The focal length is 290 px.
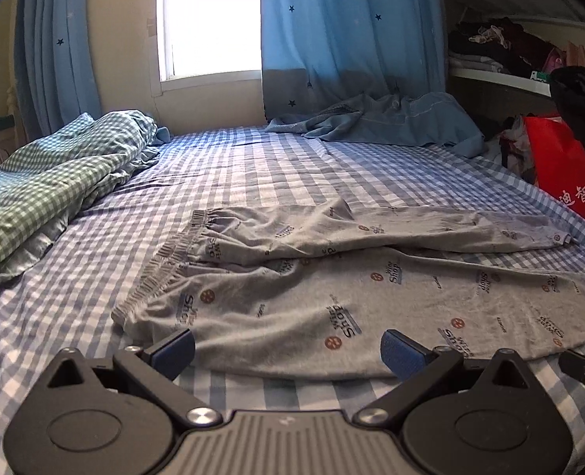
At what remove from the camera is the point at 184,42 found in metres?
1.104

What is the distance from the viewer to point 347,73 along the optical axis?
1258mm

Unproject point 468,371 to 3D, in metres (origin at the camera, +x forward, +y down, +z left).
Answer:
(0.076, 0.043, -0.059)

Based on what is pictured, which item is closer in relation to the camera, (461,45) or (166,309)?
(166,309)

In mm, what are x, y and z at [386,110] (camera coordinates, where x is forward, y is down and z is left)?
(1245, -613, -444)

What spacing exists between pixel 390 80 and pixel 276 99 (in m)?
0.603

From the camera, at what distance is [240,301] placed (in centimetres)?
30.8

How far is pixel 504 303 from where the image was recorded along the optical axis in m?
0.294

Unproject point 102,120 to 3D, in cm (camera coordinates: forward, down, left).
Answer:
(76.4, -40.7, 63.0)

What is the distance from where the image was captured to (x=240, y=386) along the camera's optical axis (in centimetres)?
22.4

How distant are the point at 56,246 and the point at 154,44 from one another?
1108 mm

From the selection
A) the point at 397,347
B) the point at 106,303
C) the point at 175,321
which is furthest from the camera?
the point at 106,303

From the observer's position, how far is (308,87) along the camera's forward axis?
1.286 metres

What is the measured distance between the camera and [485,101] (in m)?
1.280

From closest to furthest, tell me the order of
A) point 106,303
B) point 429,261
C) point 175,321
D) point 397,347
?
point 397,347, point 175,321, point 106,303, point 429,261

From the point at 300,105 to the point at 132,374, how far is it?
4.737ft

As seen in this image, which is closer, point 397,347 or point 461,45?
point 397,347

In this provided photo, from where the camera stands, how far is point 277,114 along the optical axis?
1290 millimetres

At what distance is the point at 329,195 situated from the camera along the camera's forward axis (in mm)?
581

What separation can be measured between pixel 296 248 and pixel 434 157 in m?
0.744

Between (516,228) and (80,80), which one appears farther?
(80,80)

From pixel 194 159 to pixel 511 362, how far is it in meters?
0.922

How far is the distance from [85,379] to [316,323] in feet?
0.794
